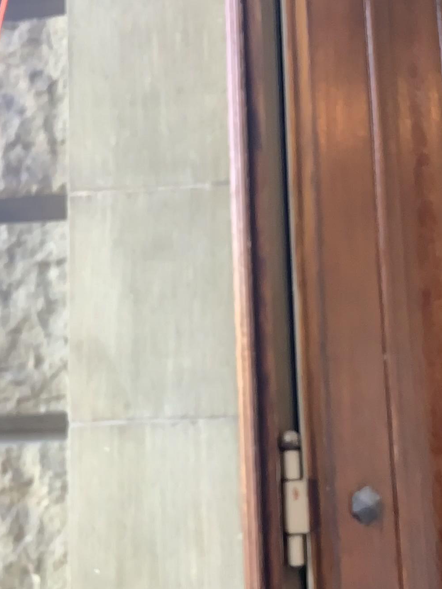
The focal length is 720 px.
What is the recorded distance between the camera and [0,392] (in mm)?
1651

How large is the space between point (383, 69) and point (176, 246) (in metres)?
0.56

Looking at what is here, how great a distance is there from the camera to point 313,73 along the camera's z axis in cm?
140

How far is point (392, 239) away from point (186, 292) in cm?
44

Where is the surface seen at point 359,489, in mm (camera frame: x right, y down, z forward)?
(248, 348, 1278)

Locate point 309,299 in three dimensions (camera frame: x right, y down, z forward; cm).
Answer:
(16, 1, 134)

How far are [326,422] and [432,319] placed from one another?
30cm

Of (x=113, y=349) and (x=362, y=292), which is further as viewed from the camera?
(x=113, y=349)

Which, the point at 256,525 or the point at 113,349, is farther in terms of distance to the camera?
the point at 113,349

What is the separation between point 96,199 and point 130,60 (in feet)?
1.08

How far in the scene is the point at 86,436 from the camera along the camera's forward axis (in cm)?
152

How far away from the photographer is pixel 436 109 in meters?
1.46

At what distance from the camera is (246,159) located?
1340 mm

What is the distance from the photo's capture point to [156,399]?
1517 millimetres

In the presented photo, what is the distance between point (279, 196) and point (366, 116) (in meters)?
0.23

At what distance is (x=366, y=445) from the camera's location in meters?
1.30

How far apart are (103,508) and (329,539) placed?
1.64 ft

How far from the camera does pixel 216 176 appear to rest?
5.16 ft

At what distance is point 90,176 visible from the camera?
161 cm

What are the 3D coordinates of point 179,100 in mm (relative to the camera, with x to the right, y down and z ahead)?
(-91, -430, 1614)
